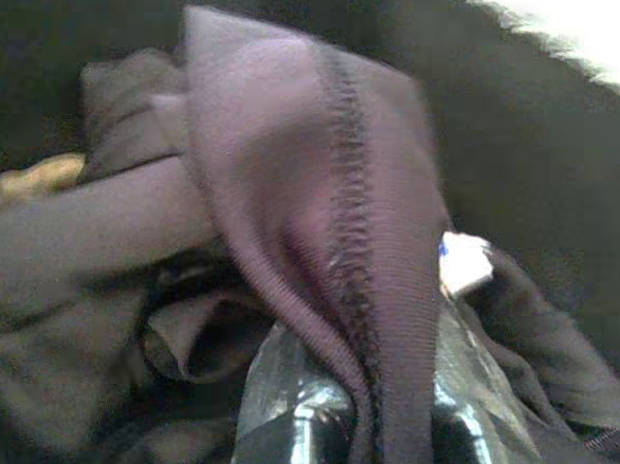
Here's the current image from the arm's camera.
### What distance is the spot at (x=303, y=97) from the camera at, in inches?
2.6 inches

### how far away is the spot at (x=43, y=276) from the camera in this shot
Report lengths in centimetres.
9.1 centimetres

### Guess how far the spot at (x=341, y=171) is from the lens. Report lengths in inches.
2.5 inches

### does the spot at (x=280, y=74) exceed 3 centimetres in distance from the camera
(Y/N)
Y

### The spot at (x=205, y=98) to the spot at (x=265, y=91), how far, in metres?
0.010 metres

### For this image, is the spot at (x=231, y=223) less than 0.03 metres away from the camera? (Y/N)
N

